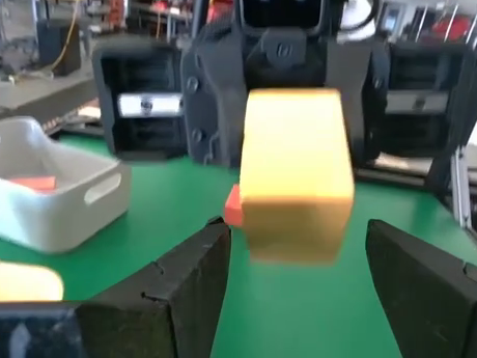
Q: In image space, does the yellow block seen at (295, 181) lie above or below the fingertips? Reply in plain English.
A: The yellow block seen at (295, 181) appears above the fingertips in the 2D image.
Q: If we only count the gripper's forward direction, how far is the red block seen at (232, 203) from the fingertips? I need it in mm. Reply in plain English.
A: Ignoring sideways offset, the red block seen at (232, 203) is ahead of the fingertips along the tool axis by 316 mm.
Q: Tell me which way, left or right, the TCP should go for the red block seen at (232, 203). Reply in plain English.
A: Relative to the gripper, the red block seen at (232, 203) is on the left.
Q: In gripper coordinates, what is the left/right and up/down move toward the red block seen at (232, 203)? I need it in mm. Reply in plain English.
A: The sideways and vertical offset from the gripper's axis to the red block seen at (232, 203) is 61 mm to the left and 137 mm down.
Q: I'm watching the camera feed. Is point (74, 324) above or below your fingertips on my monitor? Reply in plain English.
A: Point (74, 324) appears below the fingertips in the photo.
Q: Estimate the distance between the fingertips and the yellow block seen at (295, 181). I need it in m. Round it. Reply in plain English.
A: The separation between the fingertips and the yellow block seen at (295, 181) measures 0.02 m.
